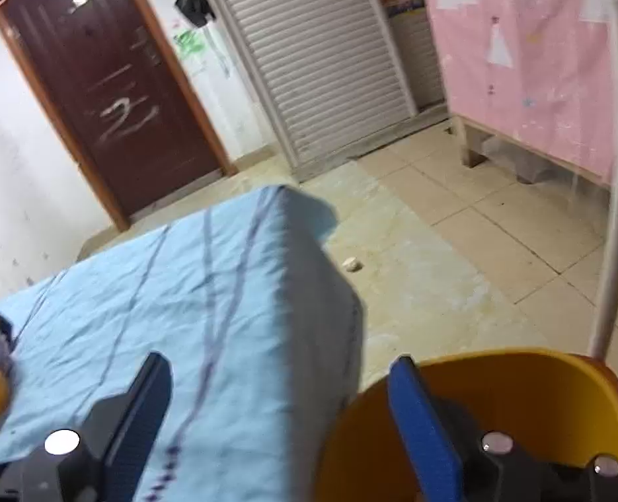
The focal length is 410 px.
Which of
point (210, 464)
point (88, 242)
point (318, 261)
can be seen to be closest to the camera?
point (210, 464)

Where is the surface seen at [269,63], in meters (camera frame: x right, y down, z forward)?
(-0.177, -0.903, 1.802)

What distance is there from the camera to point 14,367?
0.276m

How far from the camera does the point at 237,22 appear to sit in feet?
5.465

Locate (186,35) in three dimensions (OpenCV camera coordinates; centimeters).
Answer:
(-71.2, -131.1, 213.2)

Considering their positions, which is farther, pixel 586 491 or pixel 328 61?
pixel 328 61

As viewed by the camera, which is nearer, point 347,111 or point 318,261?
point 318,261

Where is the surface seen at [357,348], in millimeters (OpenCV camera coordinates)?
(45, 89, 366)

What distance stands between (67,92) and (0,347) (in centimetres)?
248.1

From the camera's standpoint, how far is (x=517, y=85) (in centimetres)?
113.0

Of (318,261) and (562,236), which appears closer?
(318,261)

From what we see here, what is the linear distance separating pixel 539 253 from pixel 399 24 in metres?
1.432

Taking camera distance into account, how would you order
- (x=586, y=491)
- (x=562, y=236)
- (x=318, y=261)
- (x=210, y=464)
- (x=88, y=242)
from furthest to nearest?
(x=88, y=242) → (x=562, y=236) → (x=318, y=261) → (x=210, y=464) → (x=586, y=491)

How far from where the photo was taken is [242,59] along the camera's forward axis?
1756mm

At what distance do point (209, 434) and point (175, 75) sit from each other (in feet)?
8.167

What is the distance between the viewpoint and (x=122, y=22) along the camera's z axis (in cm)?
200.9

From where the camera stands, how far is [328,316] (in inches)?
12.35

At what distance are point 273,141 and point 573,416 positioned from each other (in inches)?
82.66

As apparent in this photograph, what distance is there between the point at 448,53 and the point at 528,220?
0.696 m

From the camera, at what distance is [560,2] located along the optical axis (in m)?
0.823

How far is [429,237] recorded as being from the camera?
4.688 ft

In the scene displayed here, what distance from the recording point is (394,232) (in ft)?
5.008

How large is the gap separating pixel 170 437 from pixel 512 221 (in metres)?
1.415
